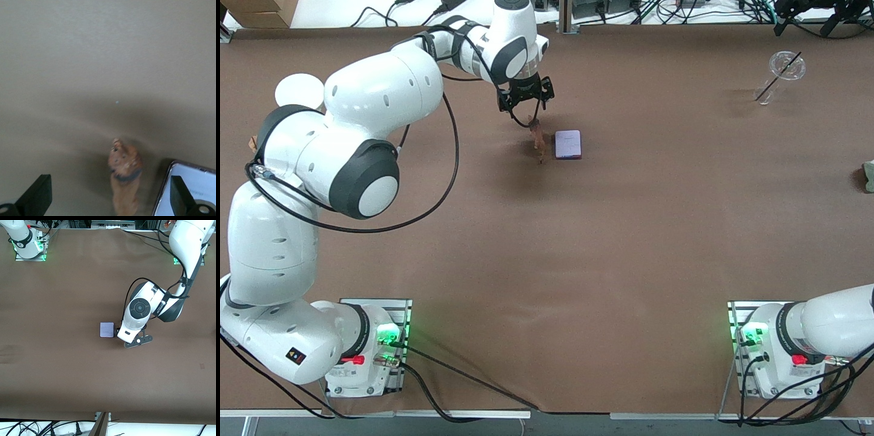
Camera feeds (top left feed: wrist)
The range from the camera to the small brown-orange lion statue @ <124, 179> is 18.1 cm.
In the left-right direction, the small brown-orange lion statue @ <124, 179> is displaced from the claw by 1.1 cm to the right.
